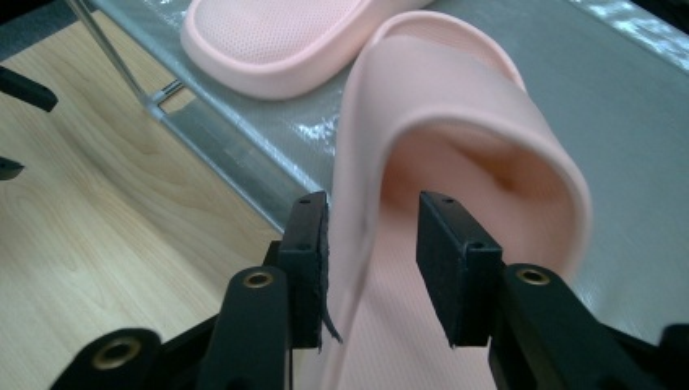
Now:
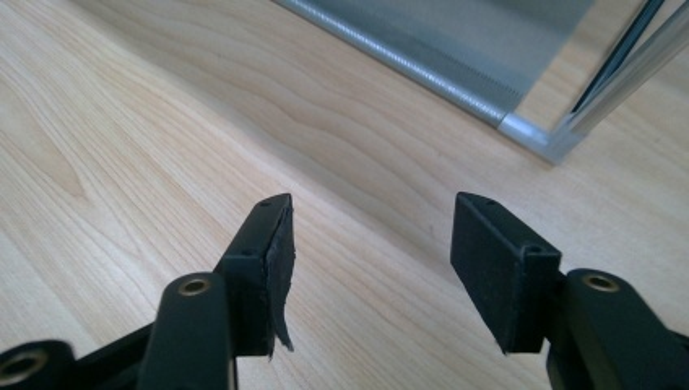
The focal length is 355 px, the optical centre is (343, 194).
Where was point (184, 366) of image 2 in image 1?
on the gripper
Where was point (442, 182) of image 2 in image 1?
out of view
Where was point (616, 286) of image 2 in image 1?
on the gripper
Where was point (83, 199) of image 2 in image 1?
out of view
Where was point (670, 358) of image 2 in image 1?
on the gripper
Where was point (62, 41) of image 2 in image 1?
[176, 292]
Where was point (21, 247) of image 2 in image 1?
out of view
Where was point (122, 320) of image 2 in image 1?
out of view
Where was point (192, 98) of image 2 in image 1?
hidden
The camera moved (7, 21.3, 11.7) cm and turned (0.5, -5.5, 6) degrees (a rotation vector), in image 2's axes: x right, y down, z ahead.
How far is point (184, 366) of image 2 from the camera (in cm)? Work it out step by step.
Match in image 1: it moves with the camera, so can't triangulate
Estimated depth ≈ 4.9 cm
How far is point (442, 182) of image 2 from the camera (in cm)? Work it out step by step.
Match in image 1: out of view, so can't triangulate
Estimated depth ≈ 18.3 cm
